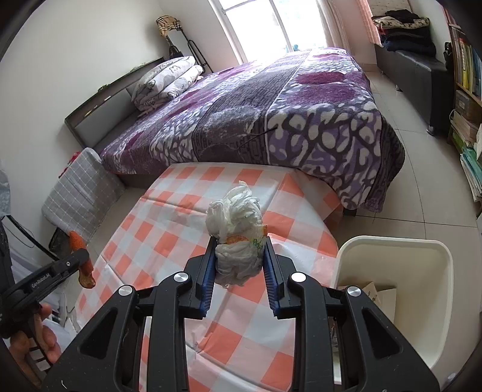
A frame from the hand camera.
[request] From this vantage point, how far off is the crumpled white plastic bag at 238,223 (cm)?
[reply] approx. 11.1 cm
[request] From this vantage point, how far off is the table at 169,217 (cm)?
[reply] approx. 44.7 cm
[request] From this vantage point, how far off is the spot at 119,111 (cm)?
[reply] approx. 150.3 cm
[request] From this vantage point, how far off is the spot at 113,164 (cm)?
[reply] approx. 109.6 cm
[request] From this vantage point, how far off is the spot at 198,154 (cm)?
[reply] approx. 59.2 cm
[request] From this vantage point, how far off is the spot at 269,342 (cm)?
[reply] approx. 19.6 cm
